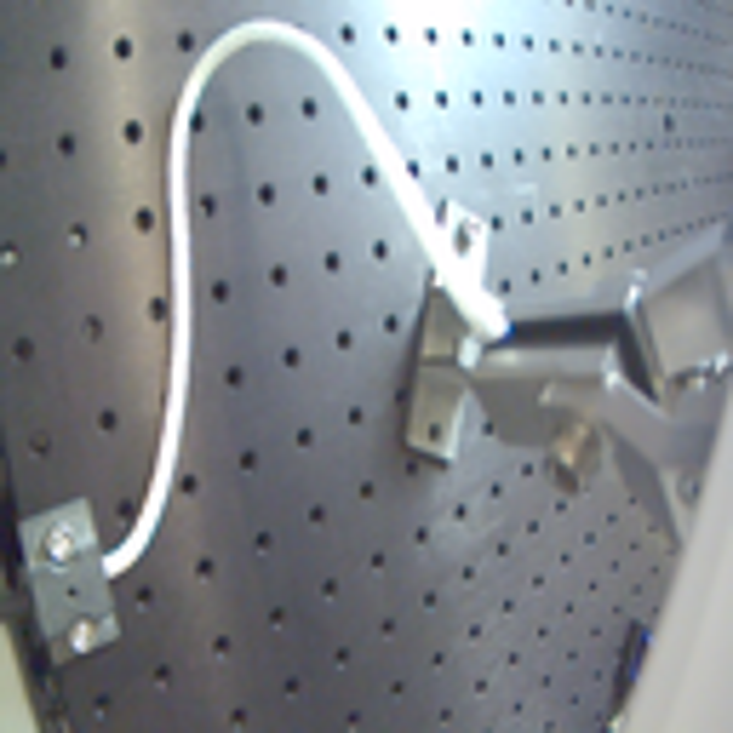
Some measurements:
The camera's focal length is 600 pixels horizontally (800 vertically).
Q1. Compute the depth of point <335, 100> in camera coordinates. Measure in inches.
A1. 9.7

Q2. What distance is point <375, 598> from the camera at (inches)?
A2. 10.2

Q3. Report the depth value at point <25, 220>. Measure in inches.
A3. 7.0

Q4. Range to point <71, 312> (inches)?
A4. 7.4

Q5. How far is point <335, 100> located from point <375, 598> (inches)?
A5. 6.4

Q6. i need the depth for point <20, 231>
Measure in inches.
A6. 7.0

Q7. Who's closer to the camera, point <363, 352> or point <37, 60>?
A7. point <37, 60>

